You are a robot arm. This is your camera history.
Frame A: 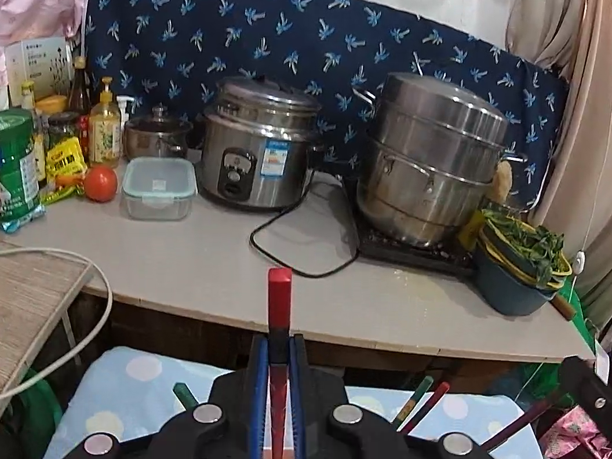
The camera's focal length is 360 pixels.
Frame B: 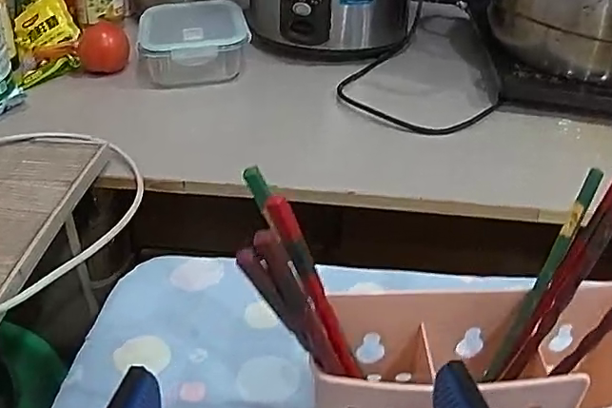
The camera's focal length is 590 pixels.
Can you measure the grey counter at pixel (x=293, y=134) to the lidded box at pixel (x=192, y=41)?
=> approximately 19.0 cm
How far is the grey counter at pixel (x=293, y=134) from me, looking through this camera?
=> approximately 64.3 cm
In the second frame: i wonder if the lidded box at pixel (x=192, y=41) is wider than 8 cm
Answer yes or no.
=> yes
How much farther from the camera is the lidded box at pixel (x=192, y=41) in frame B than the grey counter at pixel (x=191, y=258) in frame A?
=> 11.9 cm
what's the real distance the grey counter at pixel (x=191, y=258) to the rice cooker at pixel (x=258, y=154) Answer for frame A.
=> approximately 23.8 cm
